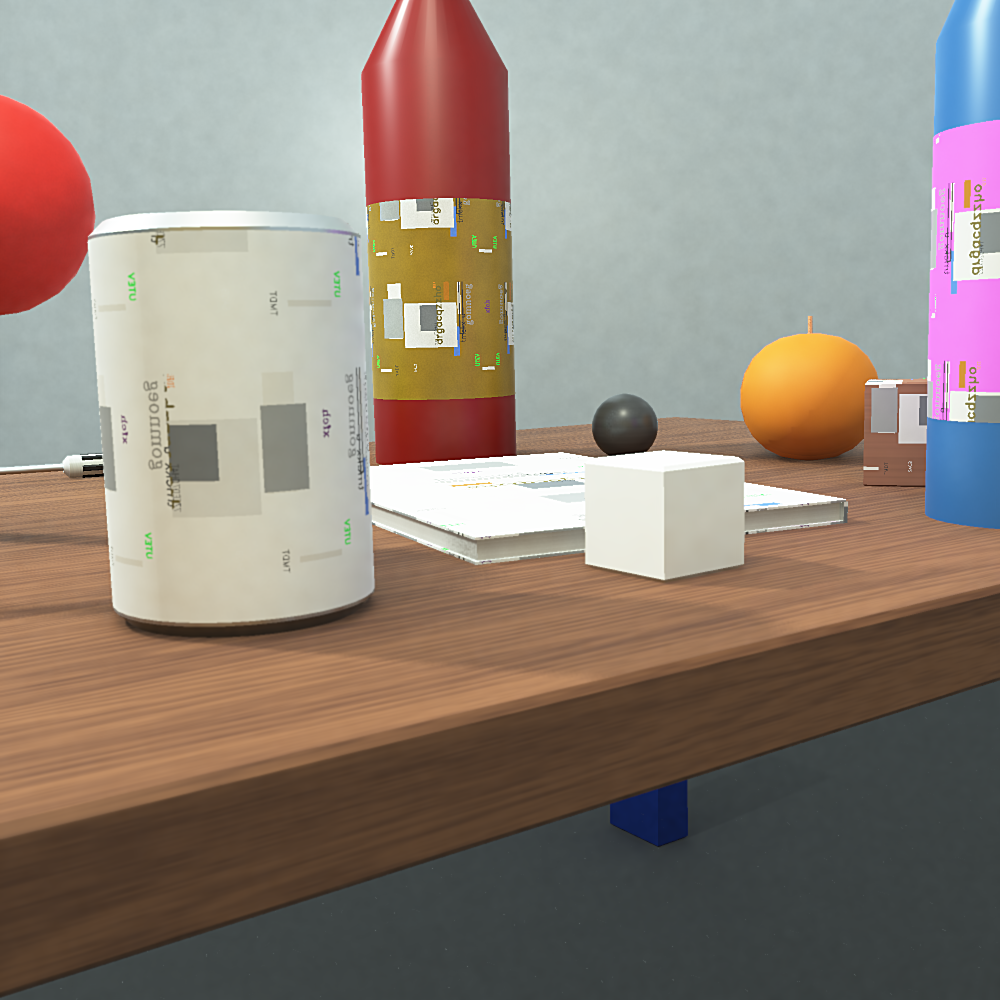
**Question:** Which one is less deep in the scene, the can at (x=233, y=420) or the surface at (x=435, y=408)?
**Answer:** the can at (x=233, y=420)

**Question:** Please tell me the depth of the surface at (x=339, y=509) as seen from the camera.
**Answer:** 32.8 centimetres

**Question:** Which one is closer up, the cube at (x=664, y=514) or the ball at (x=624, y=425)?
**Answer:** the cube

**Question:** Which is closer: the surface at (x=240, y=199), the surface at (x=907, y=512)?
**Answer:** the surface at (x=907, y=512)

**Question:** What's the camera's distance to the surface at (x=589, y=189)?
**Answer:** 376.5 centimetres

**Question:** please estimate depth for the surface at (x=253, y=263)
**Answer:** 30.6 centimetres

